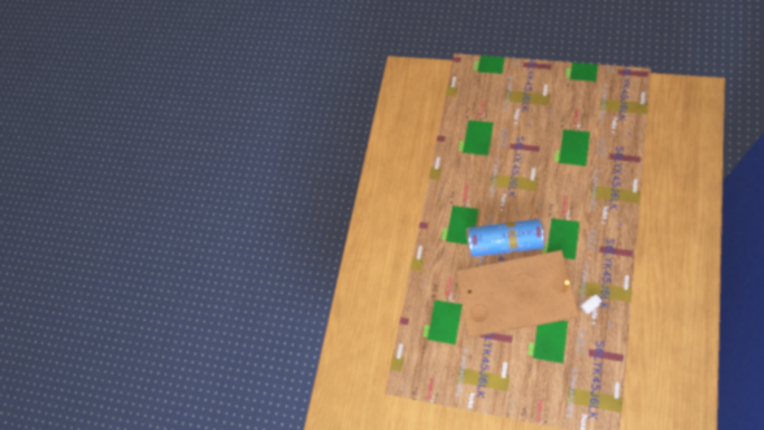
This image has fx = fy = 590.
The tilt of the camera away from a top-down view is 24 deg.
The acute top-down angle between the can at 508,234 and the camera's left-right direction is 4 deg.
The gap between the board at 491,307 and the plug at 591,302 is 0.008 metres.
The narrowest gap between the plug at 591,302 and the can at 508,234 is 0.116 metres.
